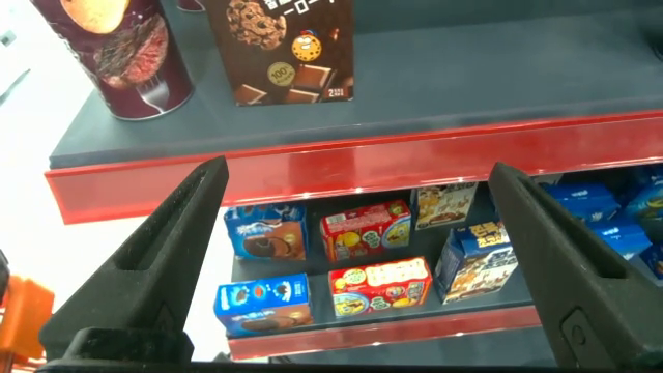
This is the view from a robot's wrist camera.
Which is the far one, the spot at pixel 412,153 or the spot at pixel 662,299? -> the spot at pixel 412,153
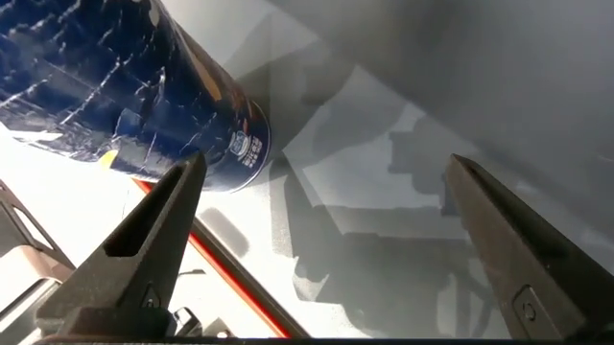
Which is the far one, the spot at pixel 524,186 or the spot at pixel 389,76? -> the spot at pixel 389,76
